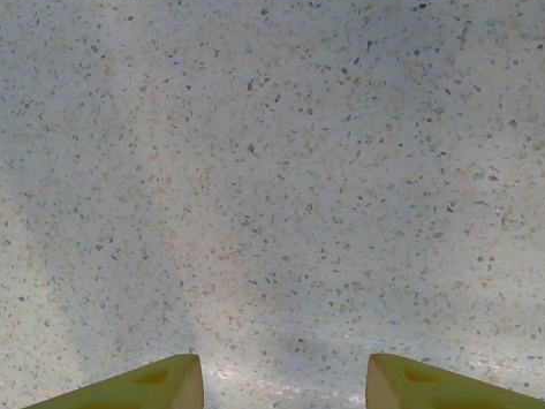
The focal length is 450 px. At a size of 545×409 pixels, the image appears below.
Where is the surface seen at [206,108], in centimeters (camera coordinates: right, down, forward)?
(-3.4, -5.0, 23.6)

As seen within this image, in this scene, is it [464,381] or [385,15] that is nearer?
[464,381]

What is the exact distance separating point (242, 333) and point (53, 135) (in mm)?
162

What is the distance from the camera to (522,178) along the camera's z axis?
19.2 cm

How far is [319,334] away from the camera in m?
0.225

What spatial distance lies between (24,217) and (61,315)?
6.5cm

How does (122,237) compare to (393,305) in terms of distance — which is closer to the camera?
(393,305)

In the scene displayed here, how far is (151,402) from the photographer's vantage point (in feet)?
0.227

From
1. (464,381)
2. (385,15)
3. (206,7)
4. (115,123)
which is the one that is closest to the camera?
(464,381)

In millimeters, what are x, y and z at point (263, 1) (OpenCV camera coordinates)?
(-5, -100, 223)

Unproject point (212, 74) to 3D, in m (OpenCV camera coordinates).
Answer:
(-0.031, -0.067, 0.234)

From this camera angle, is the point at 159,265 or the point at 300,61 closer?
the point at 300,61

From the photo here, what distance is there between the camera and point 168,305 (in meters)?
0.251

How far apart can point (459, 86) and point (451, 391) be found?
159 mm

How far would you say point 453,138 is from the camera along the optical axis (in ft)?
0.654

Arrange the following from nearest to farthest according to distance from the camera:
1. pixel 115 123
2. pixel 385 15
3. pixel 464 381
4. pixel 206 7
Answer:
pixel 464 381 < pixel 385 15 < pixel 206 7 < pixel 115 123

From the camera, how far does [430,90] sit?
20.1 centimetres

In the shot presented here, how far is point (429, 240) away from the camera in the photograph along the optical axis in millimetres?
205

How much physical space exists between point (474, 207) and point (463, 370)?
0.246 ft

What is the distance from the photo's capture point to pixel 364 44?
20.9cm

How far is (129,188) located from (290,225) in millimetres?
96

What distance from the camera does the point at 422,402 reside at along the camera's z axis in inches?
2.68

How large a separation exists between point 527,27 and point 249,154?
0.136 metres
